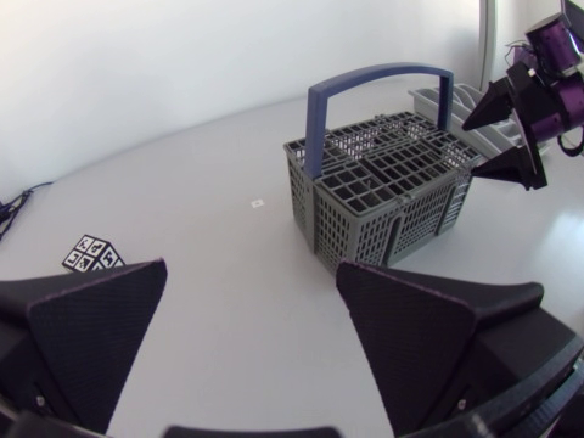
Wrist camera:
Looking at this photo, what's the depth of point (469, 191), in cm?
41.6 cm
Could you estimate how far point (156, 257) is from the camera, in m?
0.359 m
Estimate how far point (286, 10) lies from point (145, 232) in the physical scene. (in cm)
65.5 cm
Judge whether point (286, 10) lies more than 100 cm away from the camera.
no
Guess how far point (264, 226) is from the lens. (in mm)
394 mm
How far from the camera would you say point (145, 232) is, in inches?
15.6 in
